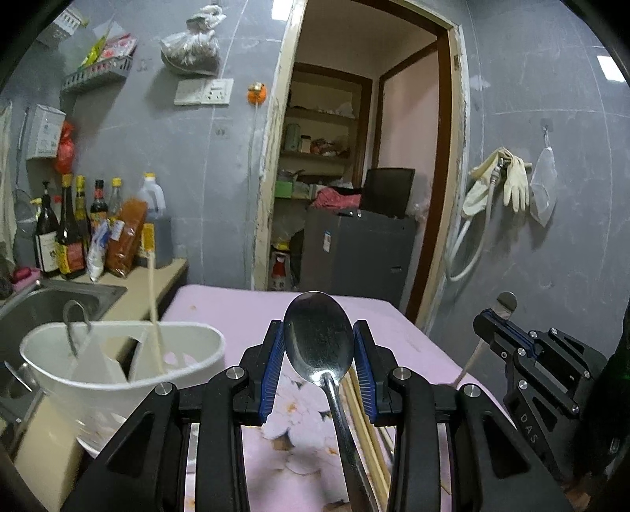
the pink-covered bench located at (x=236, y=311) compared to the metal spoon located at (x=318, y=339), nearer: The metal spoon.
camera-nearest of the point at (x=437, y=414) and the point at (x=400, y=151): The point at (x=437, y=414).
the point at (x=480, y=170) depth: 69.4 cm.
